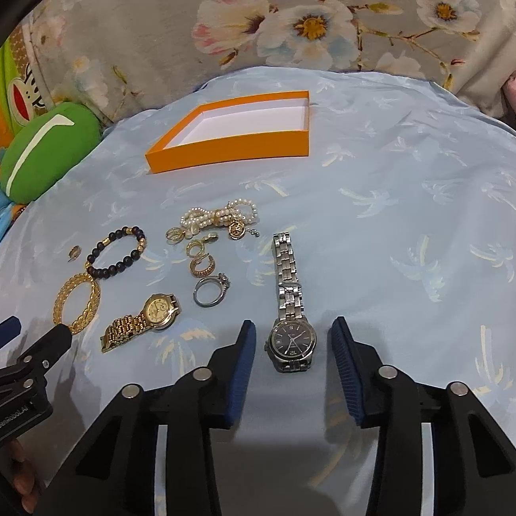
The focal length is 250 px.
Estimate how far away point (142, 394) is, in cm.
6.3
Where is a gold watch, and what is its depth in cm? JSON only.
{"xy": [160, 310], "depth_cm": 13.4}
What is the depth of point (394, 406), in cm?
6.1
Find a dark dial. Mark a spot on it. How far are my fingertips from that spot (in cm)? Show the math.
Where the fingertips would meet: at (295, 334), depth ≈ 12.9 cm
Dark dial: at (292, 335), depth ≈ 12.1 cm
Ahead = object depth - fingertip depth = 12.1 - 12.9 = -0.8 cm
Right of the fingertips ≈ -0.1 cm
Down from the fingertips ≈ -0.2 cm
Total distance = √(ahead² + right² + down²) = √((-0.8)² + (-0.1)² + (-0.2)²) = 0.8 cm
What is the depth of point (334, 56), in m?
0.397
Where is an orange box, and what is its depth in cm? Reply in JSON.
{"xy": [268, 124], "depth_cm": 32.7}
